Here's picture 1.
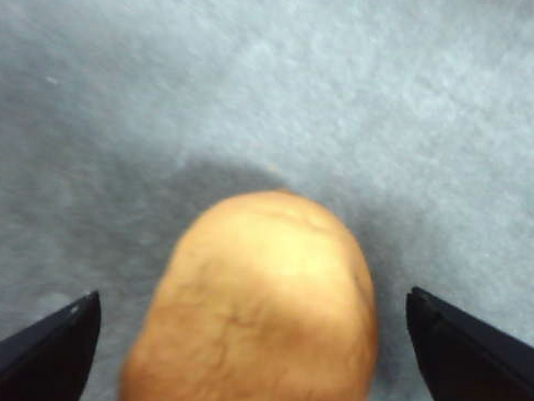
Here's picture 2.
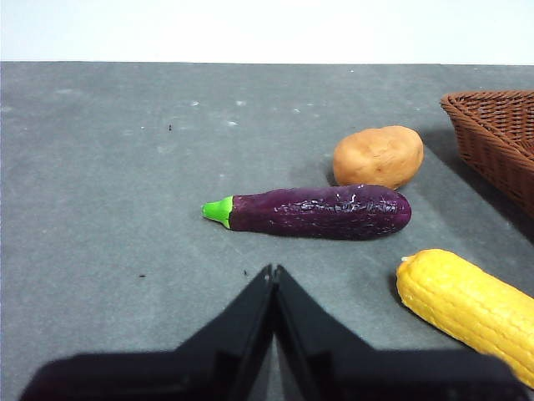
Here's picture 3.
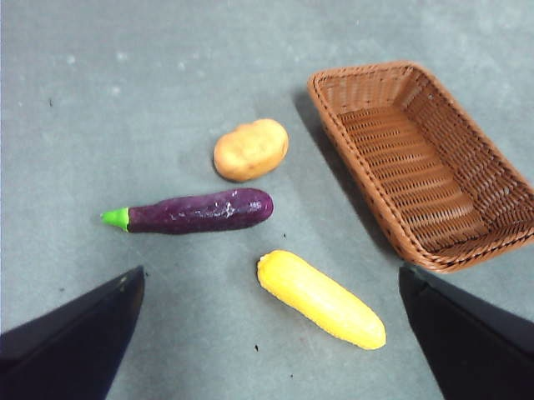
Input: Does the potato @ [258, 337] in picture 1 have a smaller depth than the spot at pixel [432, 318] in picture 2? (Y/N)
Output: Y.
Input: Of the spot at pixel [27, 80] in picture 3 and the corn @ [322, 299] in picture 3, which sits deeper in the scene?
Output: The spot at pixel [27, 80] in picture 3.
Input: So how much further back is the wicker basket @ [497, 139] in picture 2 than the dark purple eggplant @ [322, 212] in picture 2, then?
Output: 2.0 inches.
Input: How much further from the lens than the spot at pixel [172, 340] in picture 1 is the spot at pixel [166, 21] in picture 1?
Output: 2.9 inches.
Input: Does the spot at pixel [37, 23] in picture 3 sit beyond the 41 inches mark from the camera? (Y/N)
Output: N.
